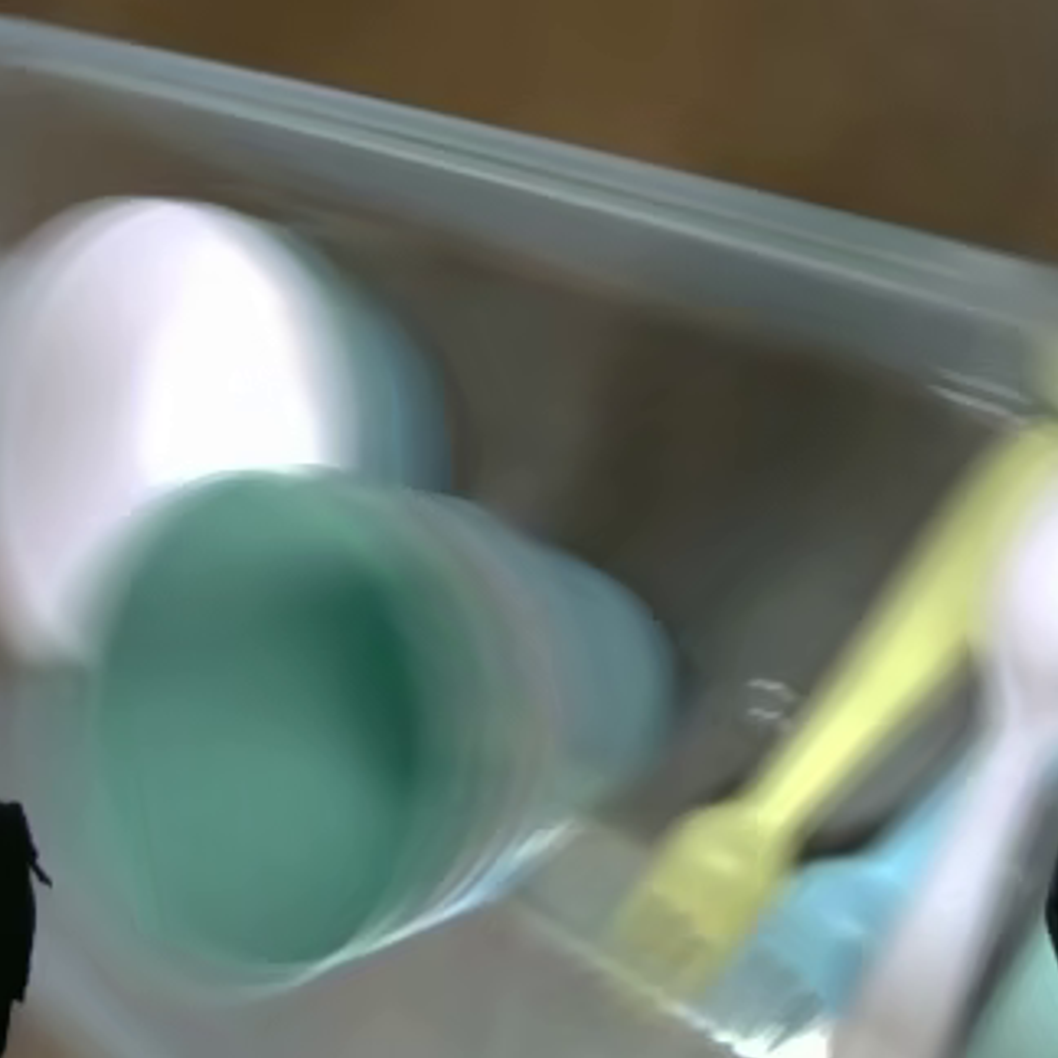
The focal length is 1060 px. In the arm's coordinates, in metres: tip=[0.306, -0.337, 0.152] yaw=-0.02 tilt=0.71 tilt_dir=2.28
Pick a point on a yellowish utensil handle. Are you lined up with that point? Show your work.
Yellowish utensil handle: at (899, 657)
Spot straight below the gripper: (895, 675)
Offset right in the image ≈ 0.001 m
Offset up in the image ≈ 0.004 m
Image right, in the arm's axes = (cos(yaw), sin(yaw)) = (cos(-0.02), sin(-0.02)) = (1.000, -0.020)
Image up, in the arm's axes = (-sin(yaw), cos(yaw)) = (0.020, 1.000)
Move = offset right × image right + offset up × image up = 0.001 × (1.000, -0.020) + 0.004 × (0.020, 1.000) = (0.001, 0.004) m
Target = tip + move = (0.306, -0.337) + (0.001, 0.004) = (0.307, -0.333) m
Distance to move = √(0.001² + 0.004²) = 0.004 m
Lined up (within 0.02 m)? 0.004 < 0.02, so yes
